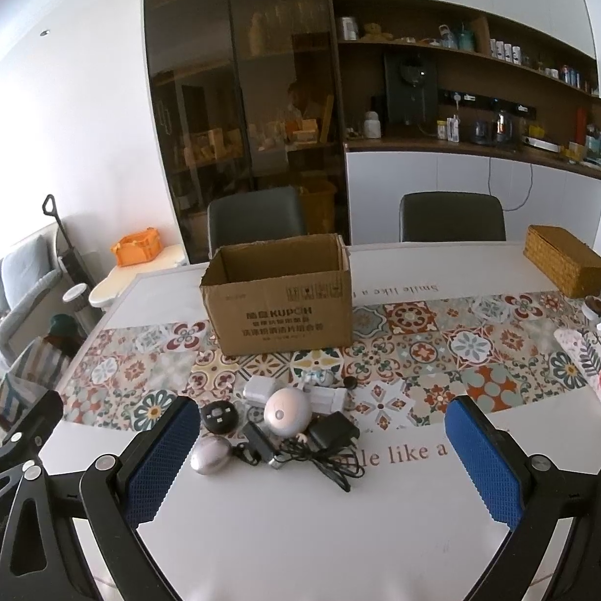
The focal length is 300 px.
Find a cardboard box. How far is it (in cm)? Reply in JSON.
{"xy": [277, 296], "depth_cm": 45.0}
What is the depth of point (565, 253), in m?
0.561
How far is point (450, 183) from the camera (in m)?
1.132
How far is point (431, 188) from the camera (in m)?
1.153
